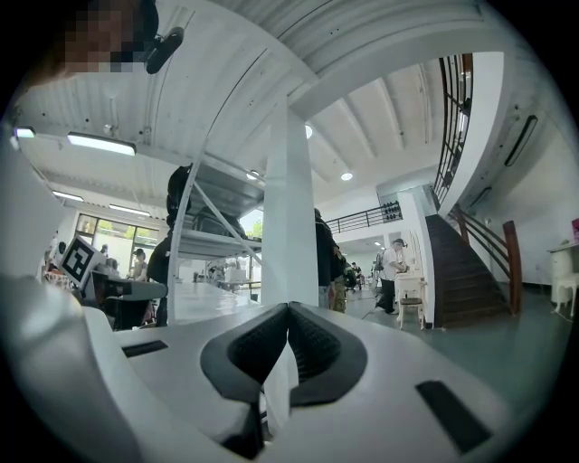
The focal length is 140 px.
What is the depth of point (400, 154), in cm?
474.4
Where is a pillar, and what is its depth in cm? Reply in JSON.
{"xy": [290, 209], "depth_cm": 69.7}
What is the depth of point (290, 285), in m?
0.598
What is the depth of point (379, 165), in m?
5.432
